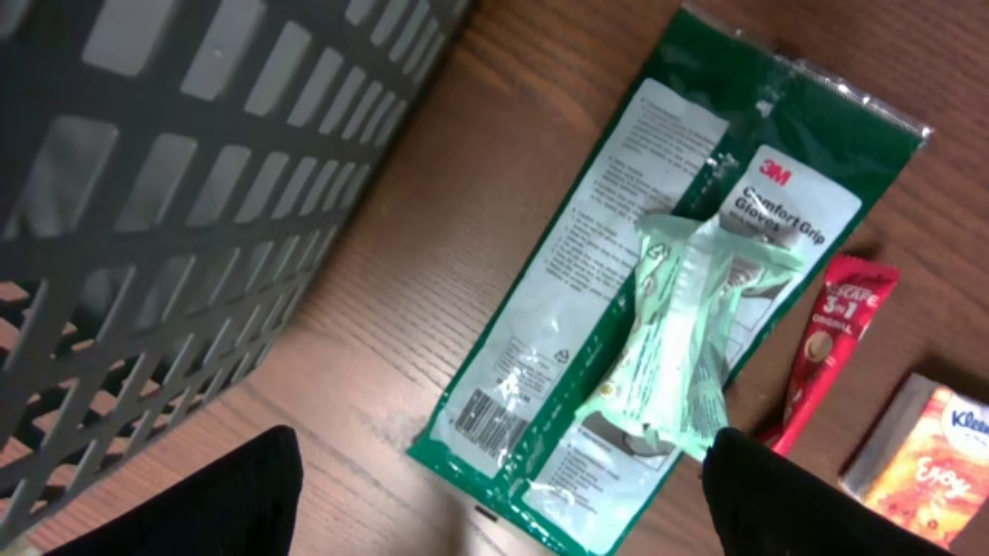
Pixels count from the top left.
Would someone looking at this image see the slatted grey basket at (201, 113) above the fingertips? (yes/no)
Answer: yes
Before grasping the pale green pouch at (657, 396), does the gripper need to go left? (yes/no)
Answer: no
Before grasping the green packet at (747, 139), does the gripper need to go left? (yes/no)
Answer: no
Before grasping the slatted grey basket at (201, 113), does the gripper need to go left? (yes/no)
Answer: yes
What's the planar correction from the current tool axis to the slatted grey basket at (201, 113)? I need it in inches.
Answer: 2.6 in to the left, 2.2 in up
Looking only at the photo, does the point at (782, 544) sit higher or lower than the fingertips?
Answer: lower
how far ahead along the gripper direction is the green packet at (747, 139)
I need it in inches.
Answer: 7.7 in
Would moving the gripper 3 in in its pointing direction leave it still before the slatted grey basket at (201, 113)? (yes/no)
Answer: no
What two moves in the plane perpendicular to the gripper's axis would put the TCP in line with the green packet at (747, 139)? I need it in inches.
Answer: 5.1 in to the right, 0.9 in up
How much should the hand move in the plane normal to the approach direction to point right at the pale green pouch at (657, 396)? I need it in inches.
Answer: 3.1 in to the right, 3.4 in down
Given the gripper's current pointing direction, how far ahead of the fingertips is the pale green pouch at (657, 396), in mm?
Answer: 124 mm
